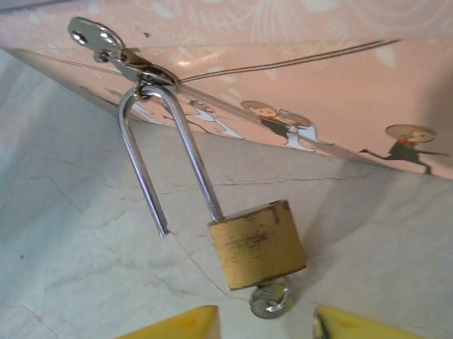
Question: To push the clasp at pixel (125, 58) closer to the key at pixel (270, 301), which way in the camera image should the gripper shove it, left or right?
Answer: Right.

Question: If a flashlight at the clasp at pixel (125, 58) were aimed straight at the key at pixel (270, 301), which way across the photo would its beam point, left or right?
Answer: Right.

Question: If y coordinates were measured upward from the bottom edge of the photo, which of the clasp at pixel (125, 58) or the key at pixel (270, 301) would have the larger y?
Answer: The clasp.

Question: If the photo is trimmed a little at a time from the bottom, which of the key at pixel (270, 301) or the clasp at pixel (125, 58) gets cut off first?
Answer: The key.

